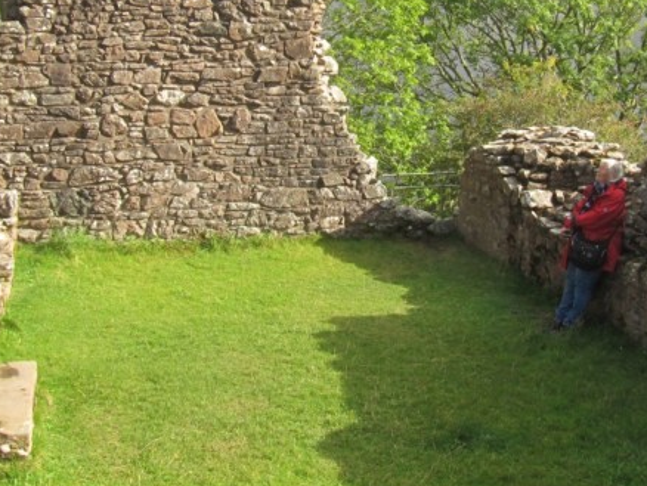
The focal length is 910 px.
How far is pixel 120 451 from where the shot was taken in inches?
277

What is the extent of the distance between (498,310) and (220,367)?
3.34 metres

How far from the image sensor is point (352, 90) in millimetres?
24225

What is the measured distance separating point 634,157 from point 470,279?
6.21m

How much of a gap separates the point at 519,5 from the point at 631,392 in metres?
22.5

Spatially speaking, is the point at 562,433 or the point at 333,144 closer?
the point at 562,433

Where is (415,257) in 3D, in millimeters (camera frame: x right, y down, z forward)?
(1299, 205, 12797)

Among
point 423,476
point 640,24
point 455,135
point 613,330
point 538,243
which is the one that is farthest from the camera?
point 640,24

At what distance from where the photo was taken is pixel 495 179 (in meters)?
12.3

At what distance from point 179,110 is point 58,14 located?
1952 mm

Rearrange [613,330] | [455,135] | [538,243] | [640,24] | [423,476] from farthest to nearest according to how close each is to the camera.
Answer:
[640,24]
[455,135]
[538,243]
[613,330]
[423,476]

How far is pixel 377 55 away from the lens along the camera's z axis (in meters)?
23.4

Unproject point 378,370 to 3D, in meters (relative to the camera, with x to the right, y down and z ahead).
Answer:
(0.53, 1.19, 8.65)

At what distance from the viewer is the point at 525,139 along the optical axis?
495 inches

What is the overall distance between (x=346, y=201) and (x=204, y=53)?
2898 millimetres

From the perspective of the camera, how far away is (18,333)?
925cm

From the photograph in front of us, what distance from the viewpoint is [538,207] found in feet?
36.7

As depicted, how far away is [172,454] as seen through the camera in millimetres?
6994

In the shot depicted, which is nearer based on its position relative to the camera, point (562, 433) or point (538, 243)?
point (562, 433)

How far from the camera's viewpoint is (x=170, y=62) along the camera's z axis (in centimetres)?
1238

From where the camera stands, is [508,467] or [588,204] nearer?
[508,467]

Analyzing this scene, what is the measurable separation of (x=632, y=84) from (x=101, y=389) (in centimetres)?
2319

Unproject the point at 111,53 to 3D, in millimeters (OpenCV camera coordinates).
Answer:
(-2788, -2499, 12177)
